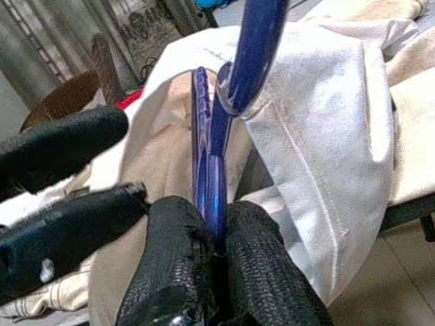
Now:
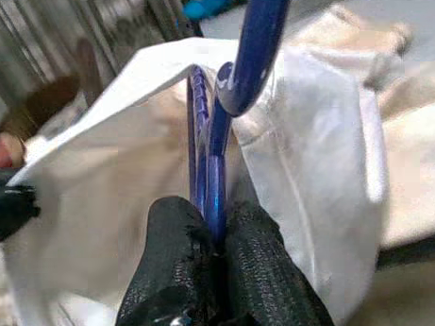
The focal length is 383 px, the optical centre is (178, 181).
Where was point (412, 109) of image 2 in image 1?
[424, 68]
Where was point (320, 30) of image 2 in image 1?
[332, 4]
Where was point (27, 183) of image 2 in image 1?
moved
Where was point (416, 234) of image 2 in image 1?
[430, 188]
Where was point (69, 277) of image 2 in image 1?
hidden
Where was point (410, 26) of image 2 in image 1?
out of view
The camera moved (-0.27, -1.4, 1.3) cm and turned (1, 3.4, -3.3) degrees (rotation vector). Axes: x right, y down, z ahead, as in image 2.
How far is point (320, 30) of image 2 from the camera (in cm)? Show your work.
Match in image 1: (332, 4)
Lens distortion: small
Corrected for the turn = (332, 4) rotated by (-1, -3.4, 3.3) degrees = (314, 24)
Shift in x = 314 - 320 = -6 px, too small to triangulate
Estimated depth ≈ 54.8 cm
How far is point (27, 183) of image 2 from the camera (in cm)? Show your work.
Match in image 1: it moved, so can't triangulate
Estimated depth ≈ 18.4 cm
